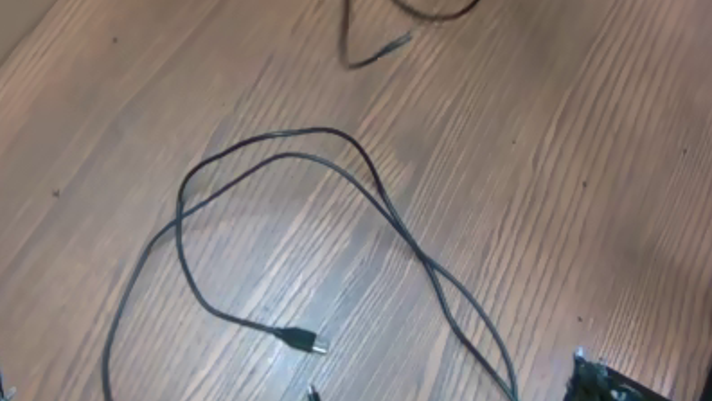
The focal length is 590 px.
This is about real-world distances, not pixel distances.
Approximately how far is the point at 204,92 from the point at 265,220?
0.16 m

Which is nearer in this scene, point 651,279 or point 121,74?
point 651,279

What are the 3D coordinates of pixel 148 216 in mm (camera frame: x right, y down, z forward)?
(-202, 16, 551)

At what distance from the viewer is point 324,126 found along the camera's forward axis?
0.59 meters

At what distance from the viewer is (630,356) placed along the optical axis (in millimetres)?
529

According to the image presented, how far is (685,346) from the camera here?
0.54m

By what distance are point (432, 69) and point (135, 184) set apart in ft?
1.07

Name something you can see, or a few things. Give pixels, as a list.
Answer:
- thin black cable (275, 135)

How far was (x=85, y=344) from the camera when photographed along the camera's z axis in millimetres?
509

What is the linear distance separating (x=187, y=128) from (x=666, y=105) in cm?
48.2

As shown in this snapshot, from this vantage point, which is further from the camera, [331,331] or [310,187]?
[310,187]

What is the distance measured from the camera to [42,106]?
585mm

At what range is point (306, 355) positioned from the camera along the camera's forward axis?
1.693ft

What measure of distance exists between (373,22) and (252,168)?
21.1 cm

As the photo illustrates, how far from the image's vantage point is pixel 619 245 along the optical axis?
0.56 metres

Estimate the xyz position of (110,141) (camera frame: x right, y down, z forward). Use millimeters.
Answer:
(-253, -61, 576)

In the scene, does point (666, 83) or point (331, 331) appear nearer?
point (331, 331)

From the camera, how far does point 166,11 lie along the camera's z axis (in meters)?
0.63
